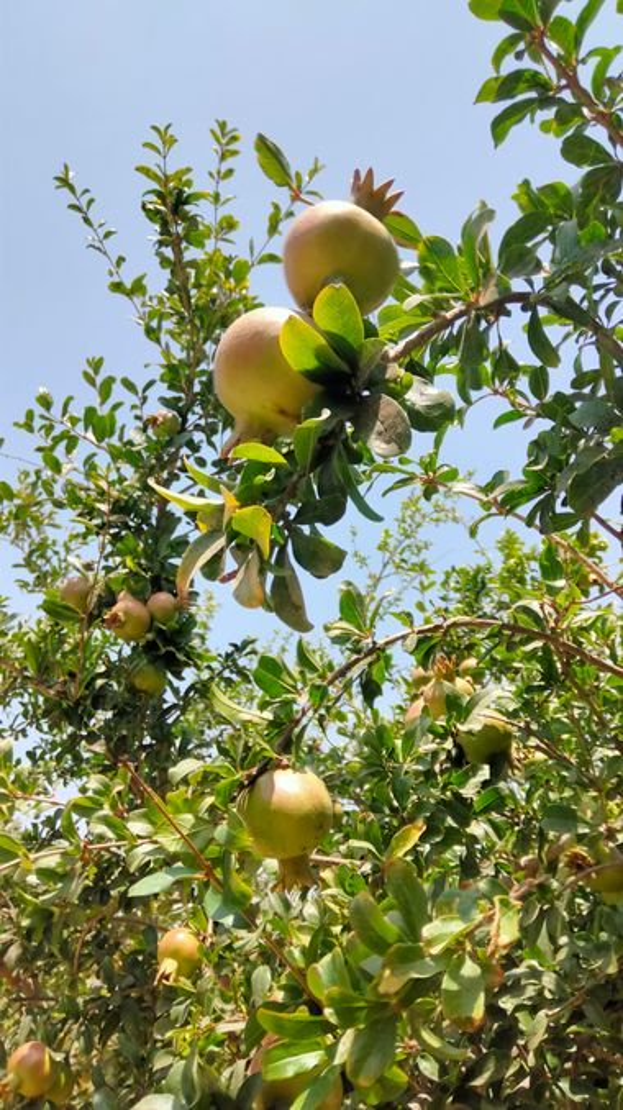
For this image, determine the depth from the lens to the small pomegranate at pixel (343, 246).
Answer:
about 70.0 cm
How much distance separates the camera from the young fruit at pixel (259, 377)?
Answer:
about 66.2 cm
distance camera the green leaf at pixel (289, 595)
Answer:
about 66.2 cm
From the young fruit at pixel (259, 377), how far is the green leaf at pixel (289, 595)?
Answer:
about 13.3 cm
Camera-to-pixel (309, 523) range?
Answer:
about 67.2 cm
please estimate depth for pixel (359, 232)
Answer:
about 70.4 cm
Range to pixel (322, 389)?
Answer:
about 66.2 cm
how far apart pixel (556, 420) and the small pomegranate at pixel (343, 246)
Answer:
about 27.3 cm
